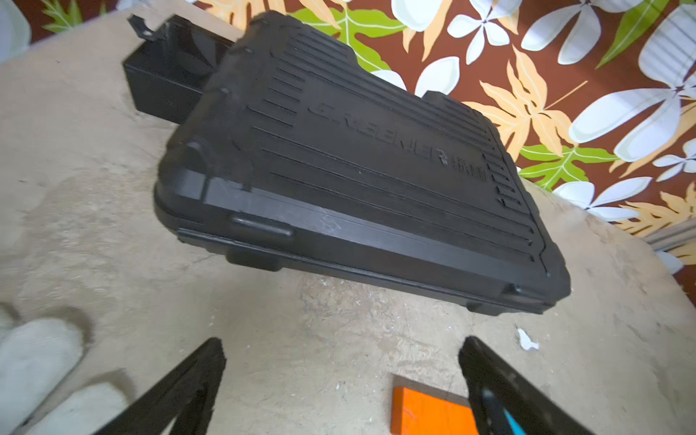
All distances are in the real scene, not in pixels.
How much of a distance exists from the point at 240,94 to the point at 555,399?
1.316 feet

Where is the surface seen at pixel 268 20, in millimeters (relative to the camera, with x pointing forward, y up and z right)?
(265, 195, -84)

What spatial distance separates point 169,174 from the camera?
13.9 centimetres

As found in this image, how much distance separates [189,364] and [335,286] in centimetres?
14.9

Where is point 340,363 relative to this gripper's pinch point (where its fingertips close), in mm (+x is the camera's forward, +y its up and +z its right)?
(95, -58, -4)

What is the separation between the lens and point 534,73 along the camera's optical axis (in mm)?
411

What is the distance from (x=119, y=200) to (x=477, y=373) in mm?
252

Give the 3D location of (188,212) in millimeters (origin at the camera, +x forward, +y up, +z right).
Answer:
(146, 1, -94)

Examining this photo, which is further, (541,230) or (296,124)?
(541,230)

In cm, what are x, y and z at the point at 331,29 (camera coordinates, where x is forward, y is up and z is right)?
(40.5, 28.5, -2.4)

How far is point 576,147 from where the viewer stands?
0.496m

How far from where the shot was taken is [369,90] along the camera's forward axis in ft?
0.897

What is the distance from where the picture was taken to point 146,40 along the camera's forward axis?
0.739ft

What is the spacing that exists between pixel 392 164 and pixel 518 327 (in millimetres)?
238

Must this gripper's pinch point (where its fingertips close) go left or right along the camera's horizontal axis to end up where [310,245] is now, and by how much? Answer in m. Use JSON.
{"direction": "left", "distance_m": 0.025}

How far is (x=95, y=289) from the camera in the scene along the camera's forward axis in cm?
15.6

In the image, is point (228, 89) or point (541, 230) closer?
point (228, 89)

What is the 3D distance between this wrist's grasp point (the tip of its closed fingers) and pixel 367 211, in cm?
9.7

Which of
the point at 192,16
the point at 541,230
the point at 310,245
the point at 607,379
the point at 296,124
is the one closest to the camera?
the point at 310,245

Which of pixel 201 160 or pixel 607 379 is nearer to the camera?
pixel 201 160

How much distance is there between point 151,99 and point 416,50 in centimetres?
38.4

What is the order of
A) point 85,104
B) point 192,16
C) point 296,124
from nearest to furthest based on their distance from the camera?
1. point 296,124
2. point 85,104
3. point 192,16

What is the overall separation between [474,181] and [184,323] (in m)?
0.286

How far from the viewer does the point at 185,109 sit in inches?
9.23

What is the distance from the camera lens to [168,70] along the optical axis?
218mm

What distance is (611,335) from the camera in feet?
1.137

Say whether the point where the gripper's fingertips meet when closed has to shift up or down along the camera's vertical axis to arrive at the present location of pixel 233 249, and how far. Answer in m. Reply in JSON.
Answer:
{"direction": "up", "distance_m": 0.028}
